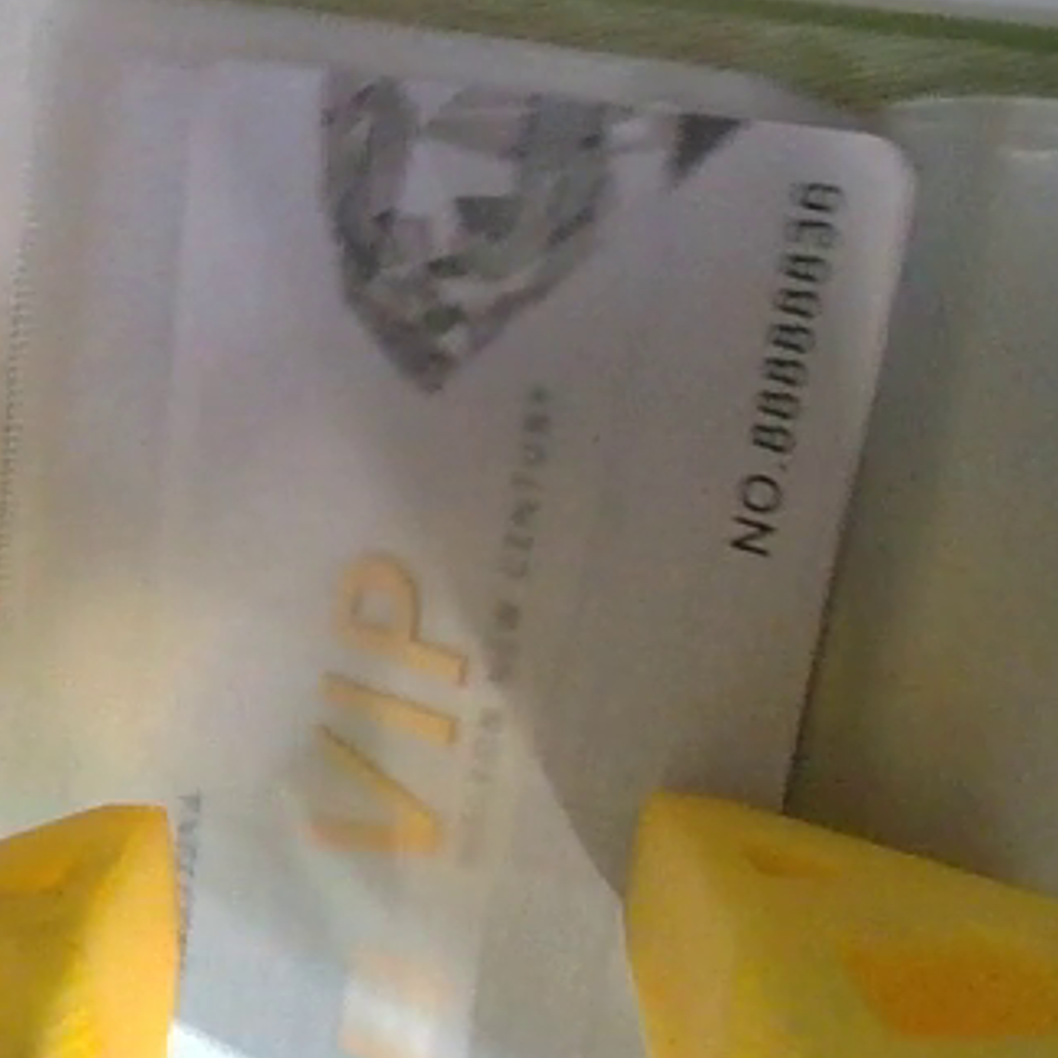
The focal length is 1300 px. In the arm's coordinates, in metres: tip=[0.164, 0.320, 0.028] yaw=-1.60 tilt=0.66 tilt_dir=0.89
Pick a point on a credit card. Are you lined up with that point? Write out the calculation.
Credit card: pixel (443, 545)
Going straight down, the gripper lands at: (464, 826)
Offset right in the picture ≈ -0.002 m
Offset up in the picture ≈ 0.022 m
Picture right, in the arm's axes = (cos(yaw), sin(yaw)) = (cos(-1.60), sin(-1.60)) = (-0.029, -1.000)
Picture up, in the arm's axes = (-sin(yaw), cos(yaw)) = (1.000, -0.029)
Move = offset right × picture right + offset up × picture up = -0.002 × (-0.029, -1.000) + 0.022 × (1.000, -0.029) = (0.022, 0.001) m
New position = tip + move = (0.164, 0.320) + (0.022, 0.001) = (0.186, 0.321) m
Length of the move = √(0.022² + 0.001²) = 0.022 m
Lined up (within 0.02 m)? 0.022 ≥ 0.02, so no
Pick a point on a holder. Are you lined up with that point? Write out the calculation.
Holder: pixel (640, 14)
Going straight down, the gripper lands at: (464, 826)
Offset right in the picture ≈ 0.012 m
Offset up in the picture ≈ 0.061 m
Picture right, in the arm's axes = (cos(yaw), sin(yaw)) = (cos(-1.60), sin(-1.60)) = (-0.029, -1.000)
Picture up, in the arm's axes = (-sin(yaw), cos(yaw)) = (1.000, -0.029)
Move = offset right × picture right + offset up × picture up = 0.012 × (-0.029, -1.000) + 0.061 × (1.000, -0.029) = (0.061, -0.014) m
New position = tip + move = (0.164, 0.320) + (0.061, -0.014) = (0.225, 0.306) m
Length of the move = √(0.061² + (-0.014)²) = 0.063 m
Lined up (within 0.02 m)? 0.063 ≥ 0.02, so no
